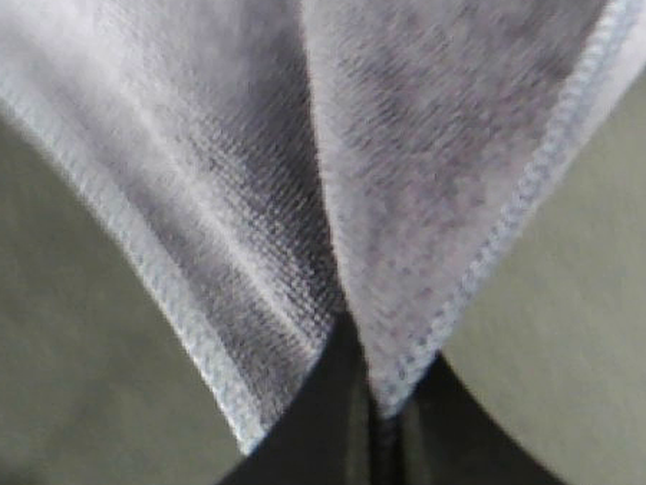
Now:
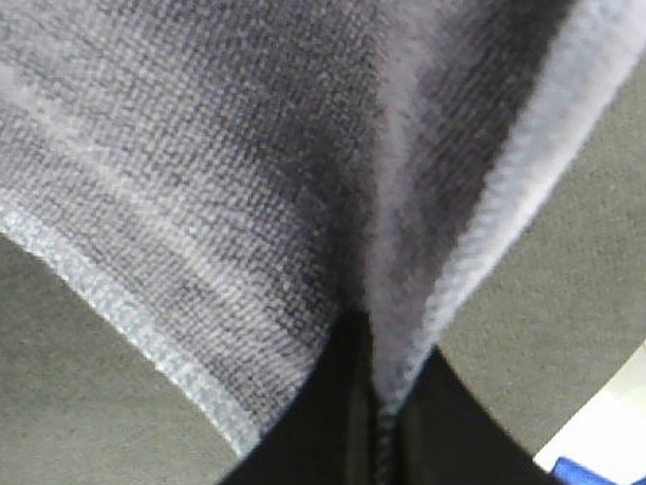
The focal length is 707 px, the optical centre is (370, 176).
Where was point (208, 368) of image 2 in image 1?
moved
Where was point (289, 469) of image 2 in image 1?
on the gripper
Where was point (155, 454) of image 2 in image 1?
out of view
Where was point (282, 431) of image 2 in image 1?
on the gripper
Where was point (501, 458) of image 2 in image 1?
on the gripper
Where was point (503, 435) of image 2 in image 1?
on the gripper
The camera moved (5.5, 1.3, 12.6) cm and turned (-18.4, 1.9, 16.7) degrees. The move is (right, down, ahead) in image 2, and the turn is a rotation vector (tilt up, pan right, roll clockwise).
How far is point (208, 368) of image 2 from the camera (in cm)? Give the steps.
Match in image 1: it moved, so can't triangulate
Estimated depth ≈ 13.7 cm
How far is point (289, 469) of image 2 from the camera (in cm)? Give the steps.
Match in image 1: it moves with the camera, so can't triangulate
Estimated depth ≈ 7.3 cm
